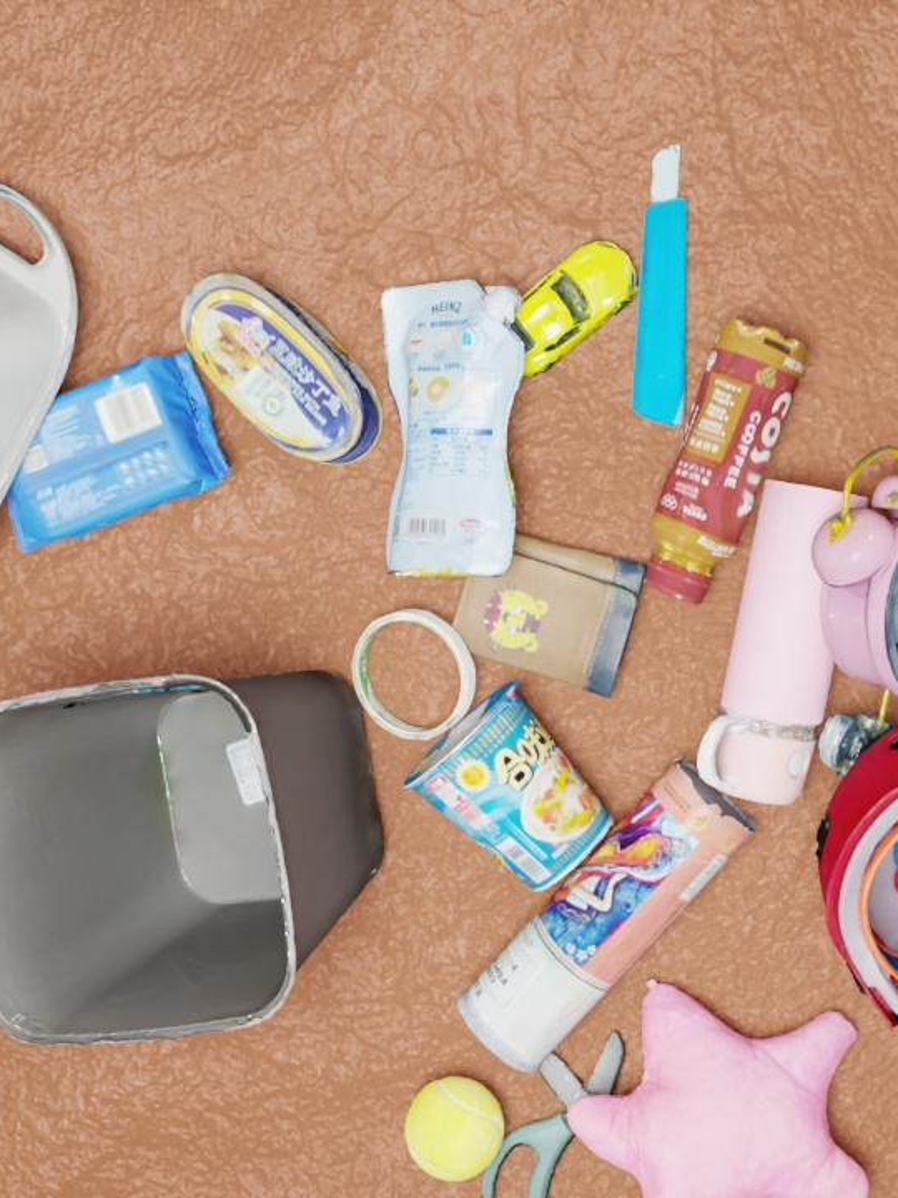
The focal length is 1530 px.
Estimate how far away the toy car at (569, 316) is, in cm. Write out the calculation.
Edges: (524, 361), (636, 268)
Real span across the line of sight ~ 9.3 cm
Apparent span = sqrt((636 - 524)**2 + (361 - 268)**2) = 146 px
Depth = focal length * real span / apparent span = 1530 * 9.3 / 146 = 97.5 cm
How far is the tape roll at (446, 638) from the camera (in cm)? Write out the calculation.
Edges: (413, 608), (413, 741)
Real span across the line of sight ~ 8.7 cm
Apparent span = 741 - 608 = 133 px
Depth = focal length * real span / apparent span = 1530 * 8.7 / 133 = 100.1 cm
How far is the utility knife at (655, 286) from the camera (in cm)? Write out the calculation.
Edges: (659, 151), (659, 423)
Real span across the line of sight ~ 17.4 cm
Apparent span = 423 - 151 = 272 px
Depth = focal length * real span / apparent span = 1530 * 17.4 / 272 = 97.9 cm
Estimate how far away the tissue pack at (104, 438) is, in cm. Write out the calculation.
Edges: (6, 499), (213, 424)
Real span across the line of sight ~ 14.7 cm
Apparent span = sqrt((213 - 6)**2 + (499 - 424)**2) = 220 px
Depth = focal length * real span / apparent span = 1530 * 14.7 / 220 = 102.2 cm
